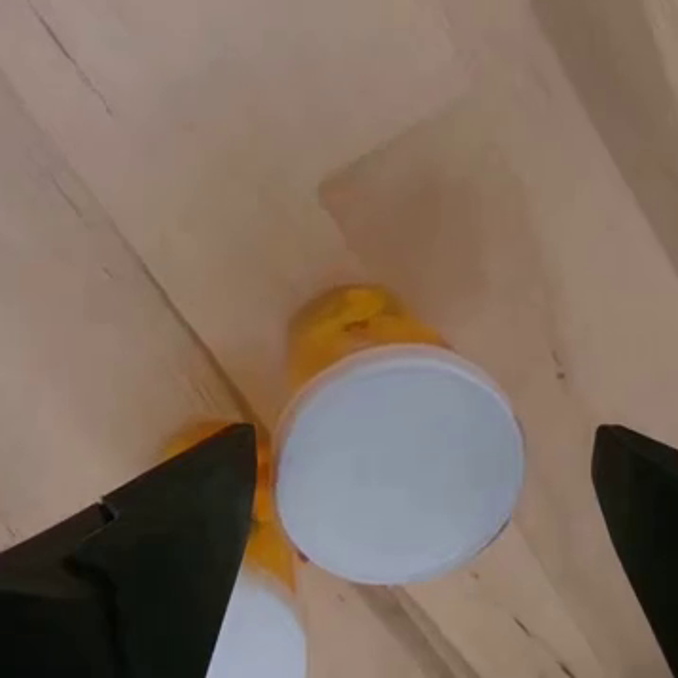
1. Compute the x-y correction (end-effector frame, no approach) needed to point the gripper at the white cap at (398,430). Answer in centimetres. Format: JSON Use signs: + is left and up.
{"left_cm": 0.7, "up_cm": 0.5}
